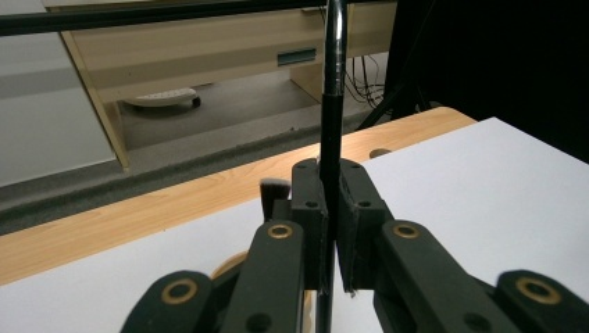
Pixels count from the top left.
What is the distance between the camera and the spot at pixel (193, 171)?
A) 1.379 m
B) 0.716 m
A) 1.379 m
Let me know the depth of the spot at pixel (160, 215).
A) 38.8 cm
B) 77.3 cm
A) 38.8 cm
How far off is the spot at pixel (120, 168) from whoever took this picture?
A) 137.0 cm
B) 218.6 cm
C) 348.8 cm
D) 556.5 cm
A) 137.0 cm
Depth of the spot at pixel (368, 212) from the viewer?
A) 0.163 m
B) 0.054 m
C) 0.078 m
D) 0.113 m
C) 0.078 m
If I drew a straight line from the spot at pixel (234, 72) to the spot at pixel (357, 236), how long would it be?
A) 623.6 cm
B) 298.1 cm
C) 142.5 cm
C) 142.5 cm
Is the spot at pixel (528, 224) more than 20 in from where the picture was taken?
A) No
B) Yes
A) No
